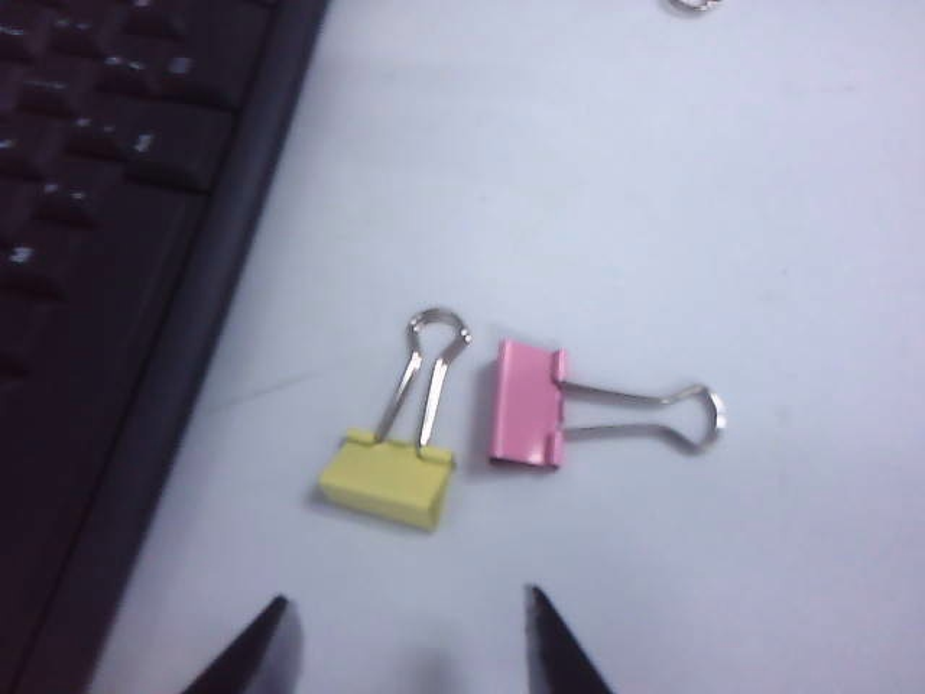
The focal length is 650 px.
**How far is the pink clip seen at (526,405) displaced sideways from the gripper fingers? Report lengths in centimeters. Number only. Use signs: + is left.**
-2.0

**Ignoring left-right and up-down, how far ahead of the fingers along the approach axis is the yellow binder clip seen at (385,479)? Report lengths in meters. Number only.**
0.042

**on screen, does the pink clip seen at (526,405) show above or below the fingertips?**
above

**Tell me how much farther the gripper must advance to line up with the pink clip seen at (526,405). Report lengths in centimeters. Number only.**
5.0

